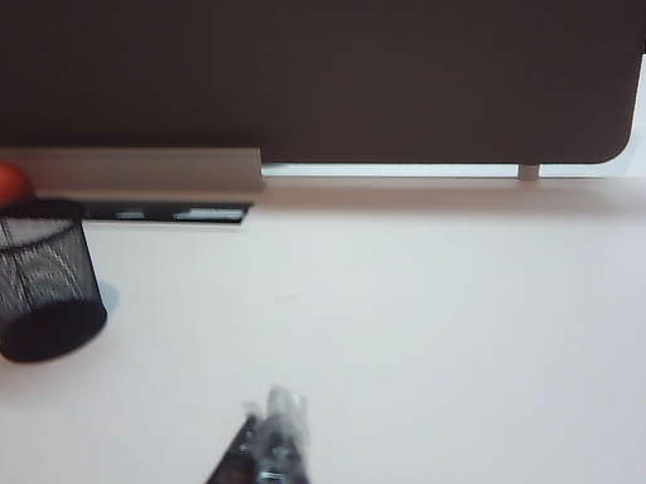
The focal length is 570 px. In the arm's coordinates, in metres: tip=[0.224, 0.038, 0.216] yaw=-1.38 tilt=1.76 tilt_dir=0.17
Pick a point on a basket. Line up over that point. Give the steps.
Basket: pixel (32, 276)
Where the gripper would land: below the picture
Error right in the picture ~ -0.218 m
Error up in the picture ~ 0.298 m
Picture right, in the arm's axes = (cos(yaw), sin(yaw)) = (cos(-1.38), sin(-1.38)) = (0.190, -0.982)
Picture up, in the arm's axes = (-sin(yaw), cos(yaw)) = (0.982, 0.190)
Move = error right * picture right + error up * picture up = -0.218 * (0.190, -0.982) + 0.298 * (0.982, 0.190) = (0.251, 0.271) m
New position = tip + move = (0.224, 0.038) + (0.251, 0.271) = (0.475, 0.309) m
Length of the move = sqrt(0.251**2 + 0.271**2) = 0.369 m
Lined up to begin with (within 0.02 m)? 0.369 >= 0.02, so no
